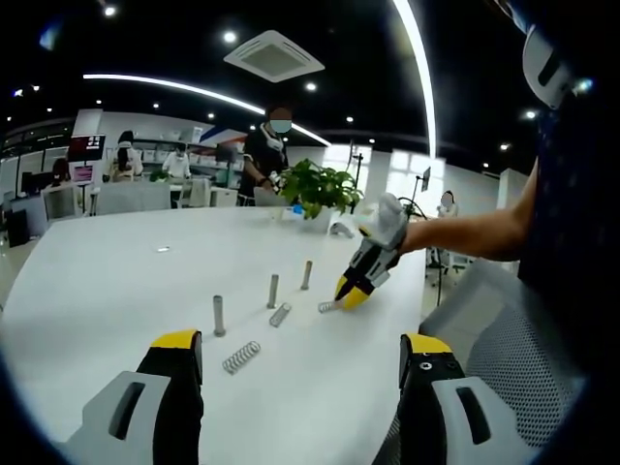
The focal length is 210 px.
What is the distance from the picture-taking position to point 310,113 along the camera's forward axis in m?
4.041

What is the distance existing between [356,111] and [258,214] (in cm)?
369.6

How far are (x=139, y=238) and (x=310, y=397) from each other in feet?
2.037

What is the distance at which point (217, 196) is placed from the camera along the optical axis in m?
2.837

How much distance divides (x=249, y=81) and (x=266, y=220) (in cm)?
340.1

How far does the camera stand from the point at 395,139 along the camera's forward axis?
167.99 inches

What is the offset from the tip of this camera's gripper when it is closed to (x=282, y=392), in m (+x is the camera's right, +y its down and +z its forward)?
(-0.027, 0.098, 0.052)

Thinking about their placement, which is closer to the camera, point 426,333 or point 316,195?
point 426,333

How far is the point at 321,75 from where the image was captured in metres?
2.489

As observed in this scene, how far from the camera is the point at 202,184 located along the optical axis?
8.260 feet

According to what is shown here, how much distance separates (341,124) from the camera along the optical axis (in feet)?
14.160

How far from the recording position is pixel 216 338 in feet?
0.737

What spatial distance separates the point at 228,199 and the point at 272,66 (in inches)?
81.70

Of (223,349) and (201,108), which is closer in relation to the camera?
(223,349)

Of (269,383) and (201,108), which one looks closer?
(269,383)

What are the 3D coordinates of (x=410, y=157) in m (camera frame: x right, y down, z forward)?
(2.695, -2.139, 4.494)

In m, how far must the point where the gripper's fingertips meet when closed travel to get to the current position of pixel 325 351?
0.154

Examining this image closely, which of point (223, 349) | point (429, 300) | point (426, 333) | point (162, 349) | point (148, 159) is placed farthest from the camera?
point (148, 159)

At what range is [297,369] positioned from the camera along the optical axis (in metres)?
0.203

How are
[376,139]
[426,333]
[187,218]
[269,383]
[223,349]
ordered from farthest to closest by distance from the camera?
[376,139] → [187,218] → [426,333] → [223,349] → [269,383]

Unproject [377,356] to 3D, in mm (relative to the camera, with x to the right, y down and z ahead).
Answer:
(98, 159, 237)

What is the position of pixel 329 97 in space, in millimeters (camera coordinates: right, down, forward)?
(459, -2715, 3196)

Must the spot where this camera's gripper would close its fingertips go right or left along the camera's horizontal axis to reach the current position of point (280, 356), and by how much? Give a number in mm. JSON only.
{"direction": "left", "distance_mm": 34}

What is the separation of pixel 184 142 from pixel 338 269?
206.50 inches

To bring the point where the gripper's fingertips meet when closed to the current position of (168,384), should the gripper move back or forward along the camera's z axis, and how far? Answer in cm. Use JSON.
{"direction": "back", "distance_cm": 6.5}

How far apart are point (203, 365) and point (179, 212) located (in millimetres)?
968

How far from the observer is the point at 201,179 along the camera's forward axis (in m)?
2.490
